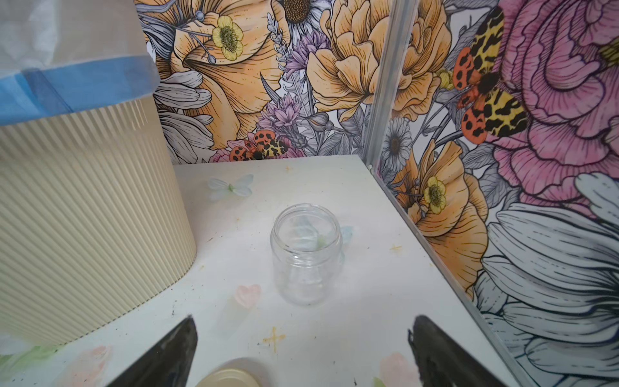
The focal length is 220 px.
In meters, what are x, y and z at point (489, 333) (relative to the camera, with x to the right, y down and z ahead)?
(0.248, 0.163, 0.288)

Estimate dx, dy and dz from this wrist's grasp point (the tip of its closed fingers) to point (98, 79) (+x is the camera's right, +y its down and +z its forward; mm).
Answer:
(-135, -126, 46)

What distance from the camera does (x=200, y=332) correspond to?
0.829 feet

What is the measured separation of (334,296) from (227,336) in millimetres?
137

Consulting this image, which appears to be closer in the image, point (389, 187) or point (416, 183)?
point (416, 183)

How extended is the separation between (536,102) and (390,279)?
26.0cm

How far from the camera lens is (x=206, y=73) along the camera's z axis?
0.46 meters

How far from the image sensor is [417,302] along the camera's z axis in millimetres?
292

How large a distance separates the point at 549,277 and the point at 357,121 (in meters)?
0.45

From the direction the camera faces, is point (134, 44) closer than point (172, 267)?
Yes

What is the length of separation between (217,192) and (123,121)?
0.27 m

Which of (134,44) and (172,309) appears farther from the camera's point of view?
(172,309)

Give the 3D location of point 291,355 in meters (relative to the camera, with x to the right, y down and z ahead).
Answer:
(-0.013, 0.158, 0.239)

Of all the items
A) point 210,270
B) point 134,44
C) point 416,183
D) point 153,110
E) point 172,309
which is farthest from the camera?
point 416,183

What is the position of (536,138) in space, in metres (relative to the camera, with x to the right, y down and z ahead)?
(0.265, -0.068, 0.247)

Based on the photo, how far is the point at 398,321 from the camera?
0.27 metres

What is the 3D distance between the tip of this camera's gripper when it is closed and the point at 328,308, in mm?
201

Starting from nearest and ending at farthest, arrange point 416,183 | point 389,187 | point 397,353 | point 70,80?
point 70,80 → point 397,353 → point 416,183 → point 389,187

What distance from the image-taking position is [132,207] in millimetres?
217

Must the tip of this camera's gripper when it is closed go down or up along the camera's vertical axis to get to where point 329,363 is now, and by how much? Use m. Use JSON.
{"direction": "down", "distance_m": 0.113}

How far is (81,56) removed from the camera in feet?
0.44

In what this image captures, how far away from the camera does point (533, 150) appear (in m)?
0.25

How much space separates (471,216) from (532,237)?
0.08m

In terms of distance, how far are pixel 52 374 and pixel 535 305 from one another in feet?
1.77

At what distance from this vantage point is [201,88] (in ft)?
1.54

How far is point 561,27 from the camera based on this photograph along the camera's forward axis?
220 mm

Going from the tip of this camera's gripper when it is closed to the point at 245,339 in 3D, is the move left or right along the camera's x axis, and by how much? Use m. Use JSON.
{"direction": "left", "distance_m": 0.068}
